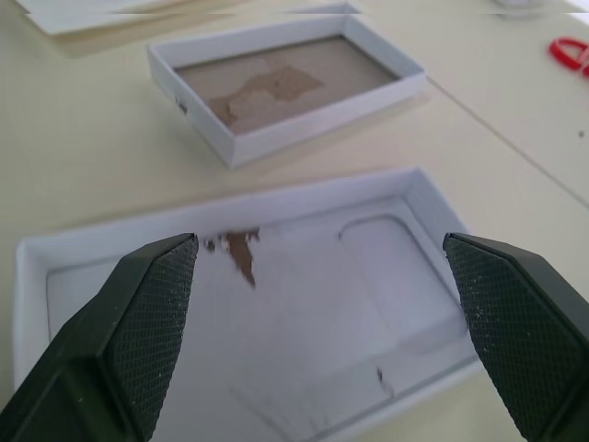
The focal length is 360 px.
> Could you estimate how far point x=192, y=55 is from the camera? No need to be exact. Write numbers in words.
twenty-seven centimetres
> So how far away from us is point x=135, y=101 in this picture? No need to be exact. Write numbers in words.
twenty-four centimetres
> Depth of point x=28, y=305 from the viewer? No need to be exact. Write numbers in words.
thirteen centimetres
> Less than 7.4 centimetres between the lens and point x=410, y=364? (Y/N)
N
> How far does the camera sit from point x=363, y=146? No need to be exact. Write numbers in words.
twenty-five centimetres
> From the camera's point of view, how much farther is point x=293, y=132 than point x=541, y=338? No need to be exact. Write numbers in words.
seventeen centimetres
